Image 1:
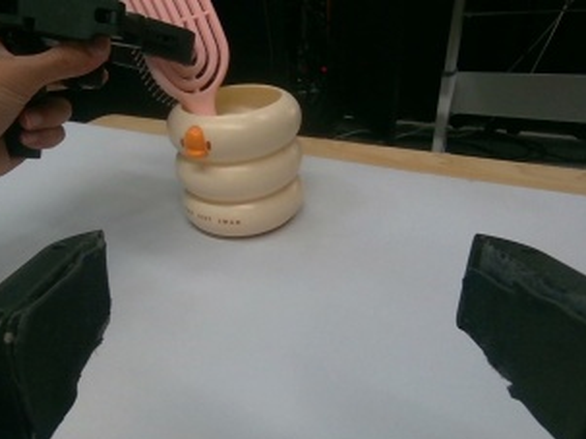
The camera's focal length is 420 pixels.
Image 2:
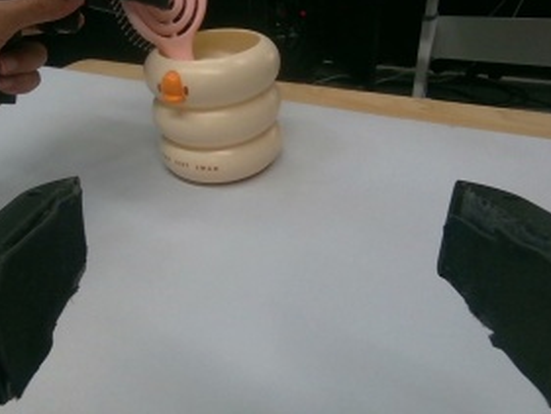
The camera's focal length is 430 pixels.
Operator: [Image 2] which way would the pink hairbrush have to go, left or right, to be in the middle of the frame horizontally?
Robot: Right.
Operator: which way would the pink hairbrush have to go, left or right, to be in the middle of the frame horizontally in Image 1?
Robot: Right.
